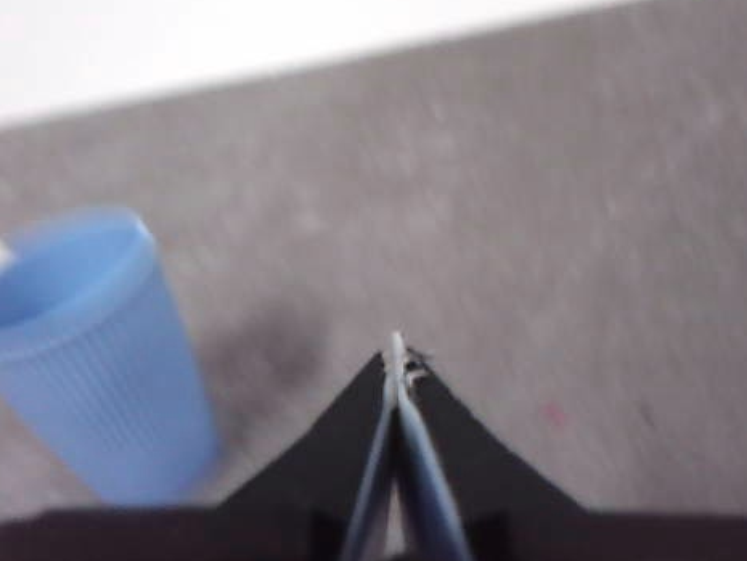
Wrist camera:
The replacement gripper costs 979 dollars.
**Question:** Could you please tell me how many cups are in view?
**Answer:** There is one cup in view.

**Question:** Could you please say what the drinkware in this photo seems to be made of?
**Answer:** It seems to be made of plastic.

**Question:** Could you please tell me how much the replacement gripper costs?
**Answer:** 979 dollars

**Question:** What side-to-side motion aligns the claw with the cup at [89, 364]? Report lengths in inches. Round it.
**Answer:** 4 inches left

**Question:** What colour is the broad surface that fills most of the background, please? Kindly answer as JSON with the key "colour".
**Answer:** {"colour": "grey"}

